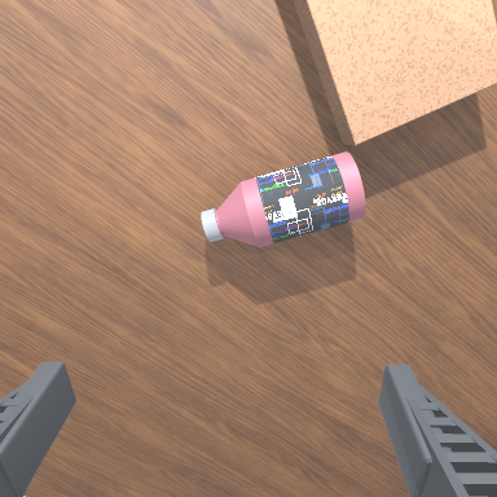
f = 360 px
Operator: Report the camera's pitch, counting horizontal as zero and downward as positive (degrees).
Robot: 72 degrees.
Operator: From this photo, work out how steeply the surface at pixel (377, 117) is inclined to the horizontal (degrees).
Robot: 0 degrees.
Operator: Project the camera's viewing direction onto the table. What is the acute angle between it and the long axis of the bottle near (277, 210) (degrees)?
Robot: 74 degrees.
